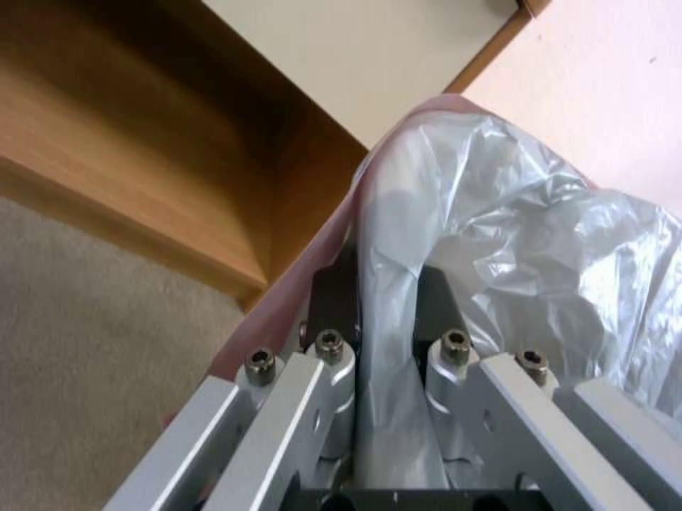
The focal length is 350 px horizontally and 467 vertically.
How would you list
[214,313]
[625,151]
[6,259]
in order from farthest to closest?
[625,151]
[214,313]
[6,259]

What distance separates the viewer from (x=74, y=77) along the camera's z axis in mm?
385

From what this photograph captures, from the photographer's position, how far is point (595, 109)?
0.768 meters

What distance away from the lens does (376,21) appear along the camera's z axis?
0.809 feet

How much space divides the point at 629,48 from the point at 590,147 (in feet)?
0.636

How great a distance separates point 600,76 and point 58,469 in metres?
0.992

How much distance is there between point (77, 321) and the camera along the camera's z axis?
14.31 inches

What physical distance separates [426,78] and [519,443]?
0.247 meters

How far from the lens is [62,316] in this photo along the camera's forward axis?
0.355m

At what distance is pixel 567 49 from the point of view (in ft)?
2.201

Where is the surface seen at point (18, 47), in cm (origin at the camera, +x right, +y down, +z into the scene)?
(-33.7, -16.3, 35.4)

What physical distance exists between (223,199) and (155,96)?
135 mm

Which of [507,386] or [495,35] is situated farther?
[495,35]

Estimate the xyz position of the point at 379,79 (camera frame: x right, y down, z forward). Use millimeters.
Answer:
(29, -106, 276)

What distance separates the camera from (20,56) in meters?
0.353

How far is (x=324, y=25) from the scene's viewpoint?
0.248m

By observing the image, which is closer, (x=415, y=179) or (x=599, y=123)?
(x=415, y=179)

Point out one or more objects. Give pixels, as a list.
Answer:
- garbage bag [497, 213]
